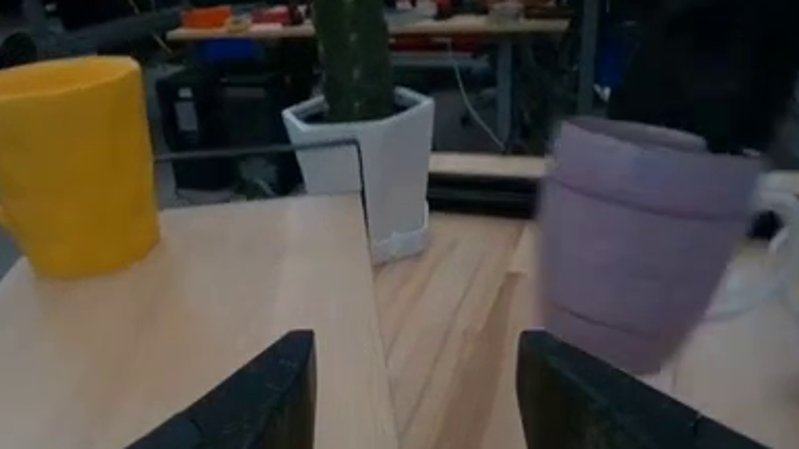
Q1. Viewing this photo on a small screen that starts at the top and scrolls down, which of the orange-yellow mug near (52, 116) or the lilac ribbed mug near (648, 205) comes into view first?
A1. the orange-yellow mug

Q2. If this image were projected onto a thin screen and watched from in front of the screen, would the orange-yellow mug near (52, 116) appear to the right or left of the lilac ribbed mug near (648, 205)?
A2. left

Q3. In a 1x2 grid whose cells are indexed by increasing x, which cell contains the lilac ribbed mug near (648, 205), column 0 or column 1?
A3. column 1

